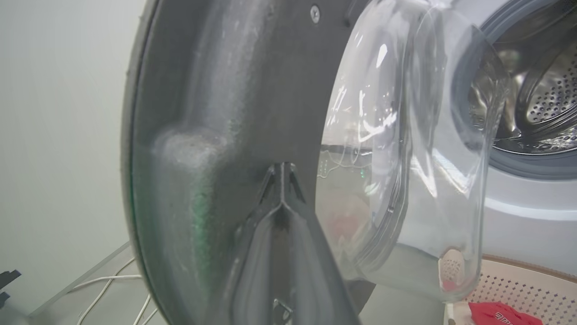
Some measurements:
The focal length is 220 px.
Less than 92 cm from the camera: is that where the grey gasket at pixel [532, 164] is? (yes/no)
yes

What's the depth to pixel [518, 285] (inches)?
Close to 17.7 in.

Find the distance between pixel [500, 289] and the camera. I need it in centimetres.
47.2 cm from the camera.

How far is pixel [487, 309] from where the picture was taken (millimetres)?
449 mm or so.

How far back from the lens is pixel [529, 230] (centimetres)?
Looks like 44.2 cm.

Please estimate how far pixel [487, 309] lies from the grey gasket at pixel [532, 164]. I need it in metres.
About 0.317 m apart.

